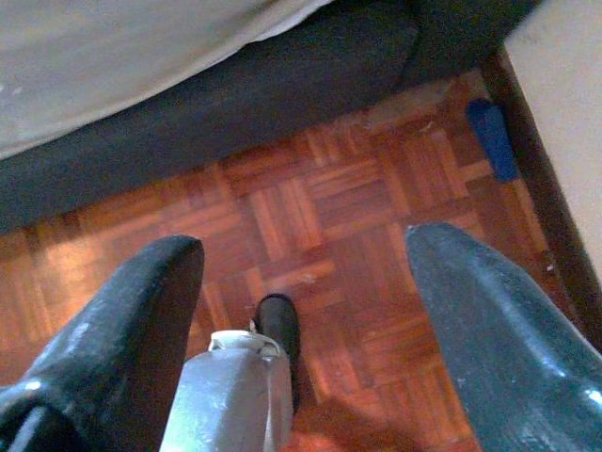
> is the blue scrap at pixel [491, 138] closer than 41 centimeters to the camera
no
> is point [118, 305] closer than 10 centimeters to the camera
yes
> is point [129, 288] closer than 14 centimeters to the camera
yes
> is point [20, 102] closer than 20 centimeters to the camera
no
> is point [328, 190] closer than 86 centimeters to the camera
yes
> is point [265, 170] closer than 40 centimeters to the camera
no
